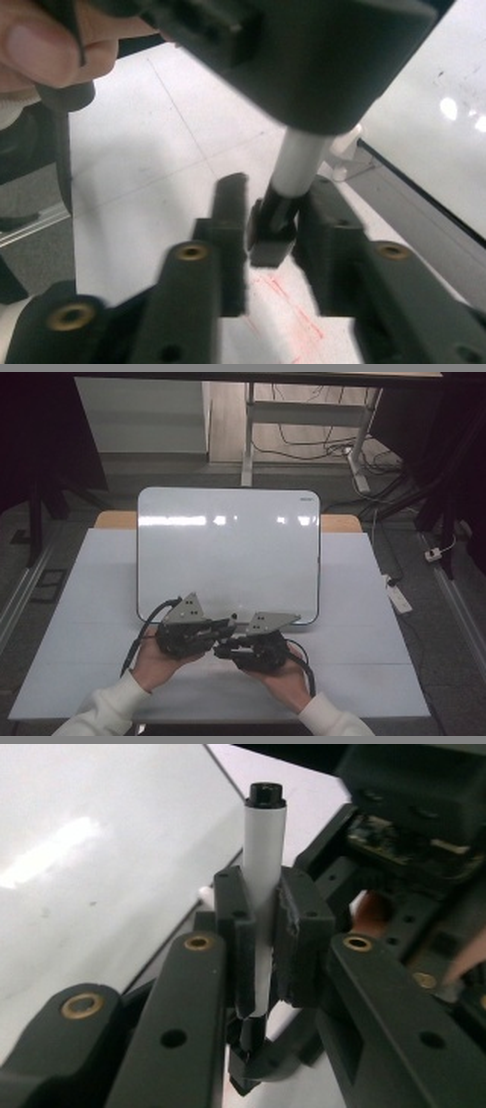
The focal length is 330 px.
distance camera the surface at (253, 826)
about 9.6 cm

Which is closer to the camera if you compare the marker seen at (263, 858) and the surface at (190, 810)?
the marker seen at (263, 858)

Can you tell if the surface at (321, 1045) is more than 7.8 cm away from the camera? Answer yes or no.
yes

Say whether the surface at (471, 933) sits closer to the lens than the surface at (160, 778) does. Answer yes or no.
yes

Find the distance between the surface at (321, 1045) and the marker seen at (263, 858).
about 7.3 cm

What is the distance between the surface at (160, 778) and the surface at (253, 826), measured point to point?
about 18.2 cm

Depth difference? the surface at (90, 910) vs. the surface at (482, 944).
about 6.2 cm

